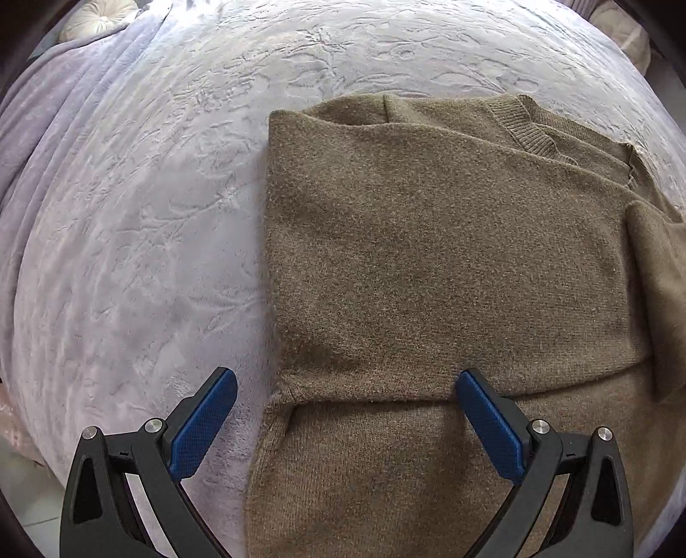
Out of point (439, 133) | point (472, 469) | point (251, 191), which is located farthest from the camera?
point (251, 191)

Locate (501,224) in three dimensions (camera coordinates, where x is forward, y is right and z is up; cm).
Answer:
(12.6, 8.7, 3.8)

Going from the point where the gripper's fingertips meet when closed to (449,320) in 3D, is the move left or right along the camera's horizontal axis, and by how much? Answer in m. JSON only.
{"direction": "right", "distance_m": 0.051}

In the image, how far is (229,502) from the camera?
12.3 cm

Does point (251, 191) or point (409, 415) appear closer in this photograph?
point (409, 415)

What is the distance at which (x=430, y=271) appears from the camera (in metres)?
0.13

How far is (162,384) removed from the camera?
14.6 cm

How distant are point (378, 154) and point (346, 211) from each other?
0.143ft

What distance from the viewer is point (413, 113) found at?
146mm

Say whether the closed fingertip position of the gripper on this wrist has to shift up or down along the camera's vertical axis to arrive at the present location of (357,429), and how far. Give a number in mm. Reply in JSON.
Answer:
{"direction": "down", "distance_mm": 33}

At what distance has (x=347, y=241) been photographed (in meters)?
0.13

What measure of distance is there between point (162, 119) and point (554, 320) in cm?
40.1

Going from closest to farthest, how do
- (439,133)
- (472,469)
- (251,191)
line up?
(472,469) → (439,133) → (251,191)

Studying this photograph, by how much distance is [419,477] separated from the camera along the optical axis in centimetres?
10.8

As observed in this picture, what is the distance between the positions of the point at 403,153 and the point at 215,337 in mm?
158

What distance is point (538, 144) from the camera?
132 mm

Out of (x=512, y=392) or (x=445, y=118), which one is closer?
(x=512, y=392)

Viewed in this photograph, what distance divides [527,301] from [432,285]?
0.183ft

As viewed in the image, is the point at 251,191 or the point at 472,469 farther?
the point at 251,191

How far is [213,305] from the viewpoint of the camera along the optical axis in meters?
0.15

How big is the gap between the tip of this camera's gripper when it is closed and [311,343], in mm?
21

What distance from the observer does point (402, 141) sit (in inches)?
5.41

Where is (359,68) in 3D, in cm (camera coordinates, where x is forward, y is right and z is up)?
(17.4, 1.2, 19.9)

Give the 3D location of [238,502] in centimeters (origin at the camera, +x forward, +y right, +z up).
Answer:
(12.3, -7.1, -14.0)

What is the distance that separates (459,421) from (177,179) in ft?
0.88

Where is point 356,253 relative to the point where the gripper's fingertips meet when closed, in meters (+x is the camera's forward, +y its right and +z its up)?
(0.001, 0.005, 0.054)

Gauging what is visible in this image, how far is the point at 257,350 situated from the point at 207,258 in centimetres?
7.2
